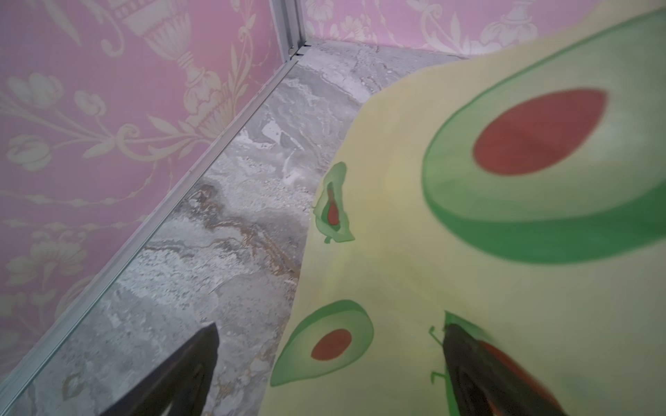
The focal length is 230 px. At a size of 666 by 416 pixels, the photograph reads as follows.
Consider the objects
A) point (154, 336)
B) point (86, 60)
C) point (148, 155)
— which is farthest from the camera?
point (148, 155)

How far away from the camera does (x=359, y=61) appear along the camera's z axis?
324mm

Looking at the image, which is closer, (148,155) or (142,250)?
(142,250)

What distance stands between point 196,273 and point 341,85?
0.830 ft

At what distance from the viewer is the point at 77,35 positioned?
0.594 ft

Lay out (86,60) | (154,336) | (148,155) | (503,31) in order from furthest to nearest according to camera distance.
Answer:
(503,31) → (148,155) → (86,60) → (154,336)

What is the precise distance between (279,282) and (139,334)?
98 millimetres

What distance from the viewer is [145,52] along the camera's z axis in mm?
226

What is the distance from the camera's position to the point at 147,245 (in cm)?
19.5

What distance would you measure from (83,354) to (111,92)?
0.649 ft

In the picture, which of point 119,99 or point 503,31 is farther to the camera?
point 503,31

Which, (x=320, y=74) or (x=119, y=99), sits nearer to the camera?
(x=119, y=99)

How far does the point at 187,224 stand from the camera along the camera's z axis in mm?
203

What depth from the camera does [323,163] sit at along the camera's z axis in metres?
0.23

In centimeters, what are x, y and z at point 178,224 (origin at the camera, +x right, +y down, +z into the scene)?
(-13.3, 1.6, 20.4)

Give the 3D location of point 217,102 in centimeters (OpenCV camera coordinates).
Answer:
(-15.4, -12.9, 31.9)

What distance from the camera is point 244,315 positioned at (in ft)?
0.53

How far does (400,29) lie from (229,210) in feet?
1.15

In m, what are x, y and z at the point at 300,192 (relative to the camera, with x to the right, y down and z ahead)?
(-0.027, -0.010, 0.212)

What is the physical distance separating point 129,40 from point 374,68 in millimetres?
263

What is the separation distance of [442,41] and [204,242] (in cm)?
39.7

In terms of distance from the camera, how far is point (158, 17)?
8.99 inches

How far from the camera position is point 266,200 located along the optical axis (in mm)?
210
